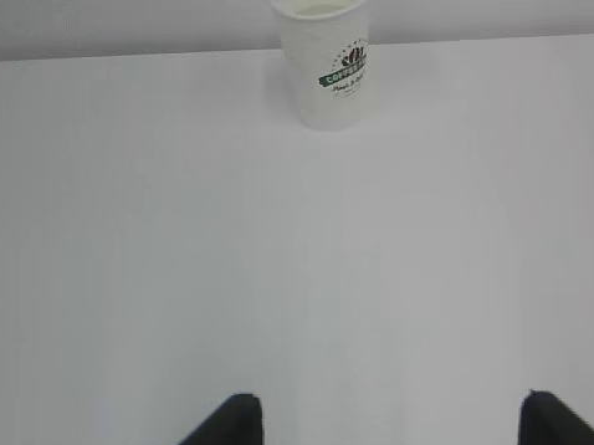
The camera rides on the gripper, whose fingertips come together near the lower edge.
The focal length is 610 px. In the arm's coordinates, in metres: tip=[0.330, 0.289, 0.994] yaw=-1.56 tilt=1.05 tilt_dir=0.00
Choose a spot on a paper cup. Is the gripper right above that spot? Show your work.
Paper cup: at (324, 60)
Going straight down, the gripper lands: below the picture
Gap right in the picture: about -0.046 m
Gap up in the picture: about 0.385 m
Picture right, in the arm's axes = (cos(yaw), sin(yaw)) = (cos(-1.56), sin(-1.56)) = (0.011, -1.000)
Picture up, in the arm's axes = (-sin(yaw), cos(yaw)) = (1.000, 0.011)
Move = gap right * picture right + gap up * picture up = -0.046 * (0.011, -1.000) + 0.385 * (1.000, 0.011) = (0.384, 0.050) m
New position = tip + move = (0.330, 0.289) + (0.384, 0.050) = (0.714, 0.339) m
Length of the move = sqrt(0.384^2 + 0.050^2) = 0.387 m
Lined up (within 0.02 m)? 0.387 >= 0.02, so no
